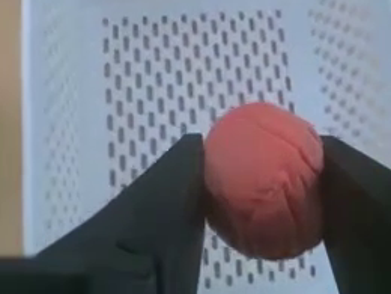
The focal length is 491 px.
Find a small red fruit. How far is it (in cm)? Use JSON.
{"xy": [263, 180], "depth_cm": 9.9}
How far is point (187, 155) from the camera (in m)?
0.09
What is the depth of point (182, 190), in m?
0.08
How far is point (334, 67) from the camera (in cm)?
25.5
